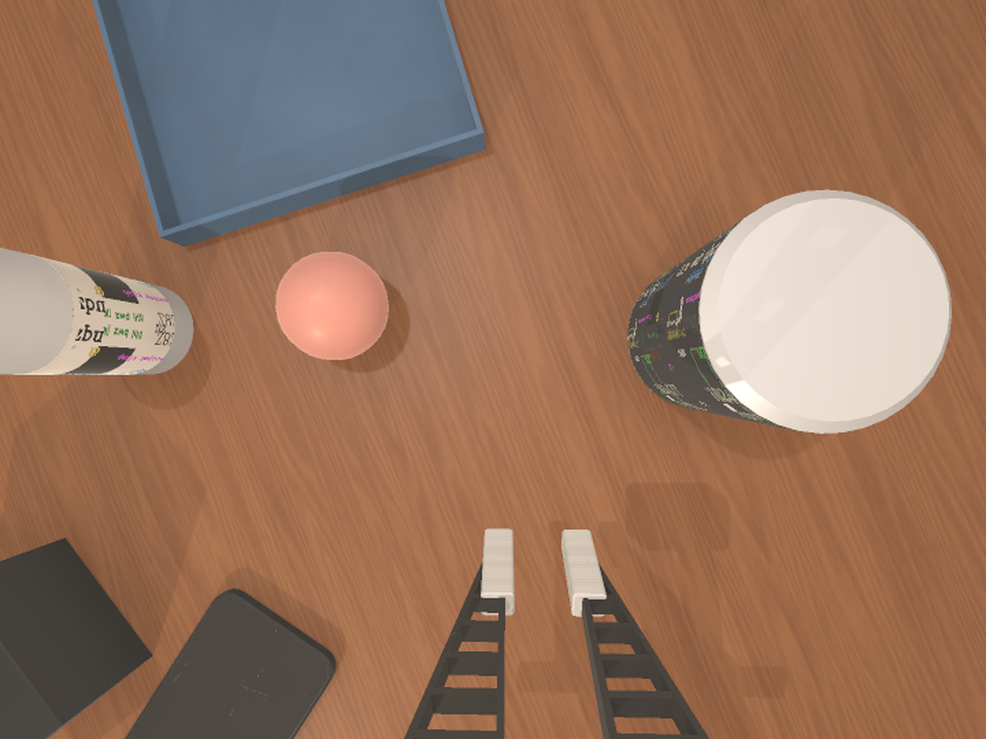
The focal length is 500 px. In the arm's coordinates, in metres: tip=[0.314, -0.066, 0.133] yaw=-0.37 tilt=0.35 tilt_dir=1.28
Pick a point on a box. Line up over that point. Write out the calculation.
Box: pixel (58, 642)
Spot straight below the gripper: (529, 471)
Offset right in the image ≈ -0.222 m
Offset up in the image ≈ -0.078 m
Image right, in the arm's axes = (cos(yaw), sin(yaw)) = (cos(-0.37), sin(-0.37)) = (0.932, -0.362)
Image up, in the arm's axes = (-sin(yaw), cos(yaw)) = (0.362, 0.932)
Move = offset right × image right + offset up × image up = -0.222 × (0.932, -0.362) + (-0.078) × (0.362, 0.932) = (-0.235, 0.008) m
Goal = tip + move = (0.314, -0.066) + (-0.235, 0.008) = (0.079, -0.058) m
Length of the move = √((-0.235)² + 0.008²) = 0.235 m
Lined up before moving (within 0.02 m)? 0.235 ≥ 0.02, so no
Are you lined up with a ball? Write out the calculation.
Ball: pixel (332, 305)
Spot straight below the gripper: (529, 471)
Offset right in the image ≈ -0.087 m
Offset up in the image ≈ 0.080 m
Image right, in the arm's axes = (cos(yaw), sin(yaw)) = (cos(-0.37), sin(-0.37)) = (0.932, -0.362)
Image up, in the arm's axes = (-sin(yaw), cos(yaw)) = (0.362, 0.932)
Move = offset right × image right + offset up × image up = -0.087 × (0.932, -0.362) + 0.080 × (0.362, 0.932) = (-0.052, 0.106) m
Goal = tip + move = (0.314, -0.066) + (-0.052, 0.106) = (0.262, 0.040) m
Length of the move = √((-0.052)² + 0.106²) = 0.118 m
Lined up (within 0.02 m)? 0.118 ≥ 0.02, so no
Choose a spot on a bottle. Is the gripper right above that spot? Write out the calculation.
Bottle: pixel (85, 320)
Spot straight below the gripper: (529, 471)
Offset right in the image ≈ -0.182 m
Offset up in the image ≈ 0.071 m
Image right, in the arm's axes = (cos(yaw), sin(yaw)) = (cos(-0.37), sin(-0.37)) = (0.932, -0.362)
Image up, in the arm's axes = (-sin(yaw), cos(yaw)) = (0.362, 0.932)
Move = offset right × image right + offset up × image up = -0.182 × (0.932, -0.362) + 0.071 × (0.362, 0.932) = (-0.144, 0.132) m
Goal = tip + move = (0.314, -0.066) + (-0.144, 0.132) = (0.170, 0.066) m
Length of the move = √((-0.144)² + 0.132²) = 0.195 m
Lined up (within 0.02 m)? 0.195 ≥ 0.02, so no
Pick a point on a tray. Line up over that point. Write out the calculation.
Tray: pixel (282, 101)
Spot straight below the gripper: (529, 471)
Offset right in the image ≈ -0.132 m
Offset up in the image ≈ 0.196 m
Image right, in the arm's axes = (cos(yaw), sin(yaw)) = (cos(-0.37), sin(-0.37)) = (0.932, -0.362)
Image up, in the arm's axes = (-sin(yaw), cos(yaw)) = (0.362, 0.932)
Move = offset right × image right + offset up × image up = -0.132 × (0.932, -0.362) + 0.196 × (0.362, 0.932) = (-0.052, 0.230) m
Goal = tip + move = (0.314, -0.066) + (-0.052, 0.230) = (0.262, 0.164) m
Length of the move = √((-0.052)² + 0.230²) = 0.236 m
Lined up before moving (within 0.02 m)? 0.236 ≥ 0.02, so no
